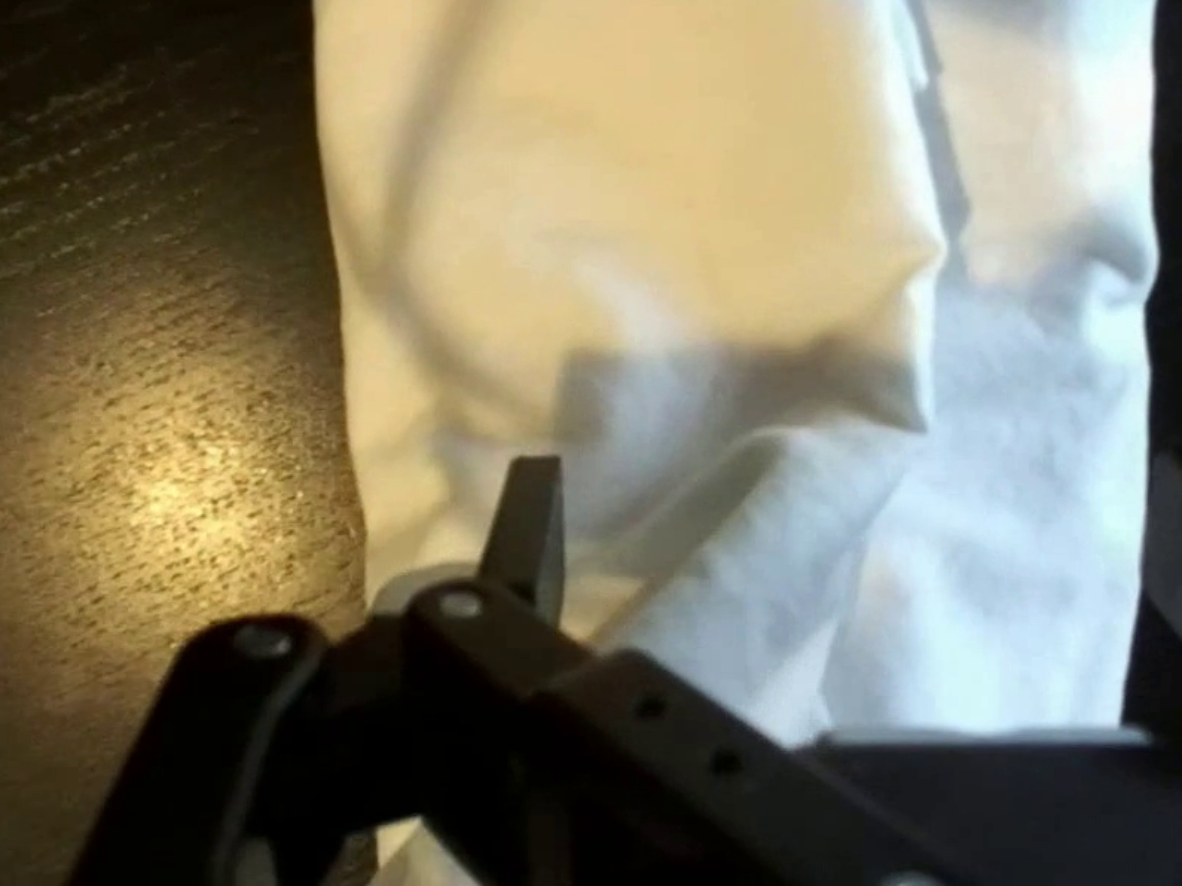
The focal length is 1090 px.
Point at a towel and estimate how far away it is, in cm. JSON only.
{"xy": [732, 51], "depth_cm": 18.8}
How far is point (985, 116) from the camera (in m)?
0.21
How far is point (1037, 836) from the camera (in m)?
0.09
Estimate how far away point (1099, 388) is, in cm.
21.3
